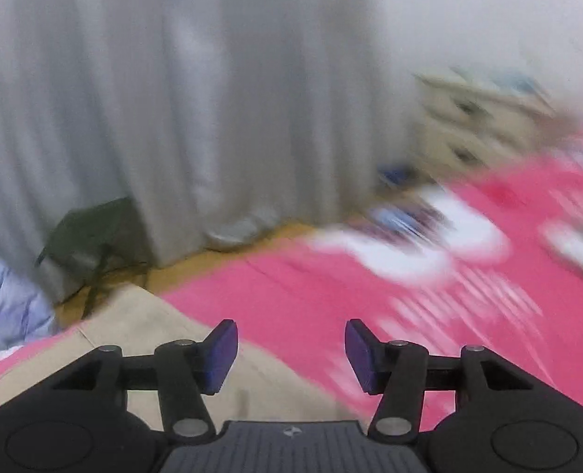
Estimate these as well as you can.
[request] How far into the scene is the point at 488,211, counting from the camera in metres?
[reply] 0.374
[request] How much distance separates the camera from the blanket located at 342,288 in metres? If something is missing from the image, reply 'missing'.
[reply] 0.284
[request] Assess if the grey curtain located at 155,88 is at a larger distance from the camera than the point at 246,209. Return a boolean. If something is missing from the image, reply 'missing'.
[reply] false
